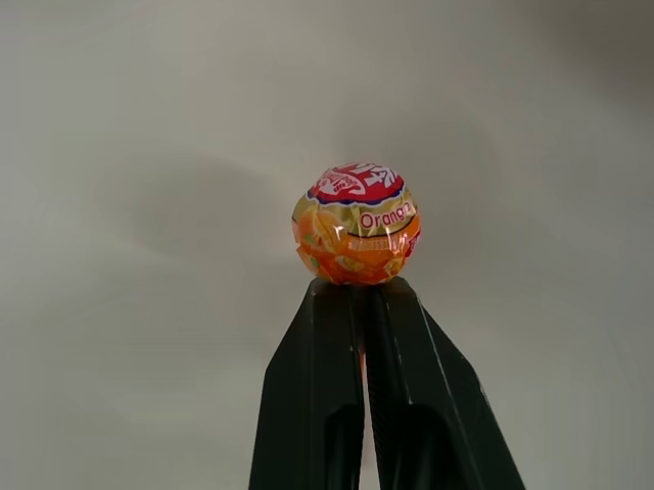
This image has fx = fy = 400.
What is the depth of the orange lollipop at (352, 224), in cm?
8.4
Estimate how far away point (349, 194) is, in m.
0.08
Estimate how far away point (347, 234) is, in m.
0.08
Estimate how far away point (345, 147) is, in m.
0.13
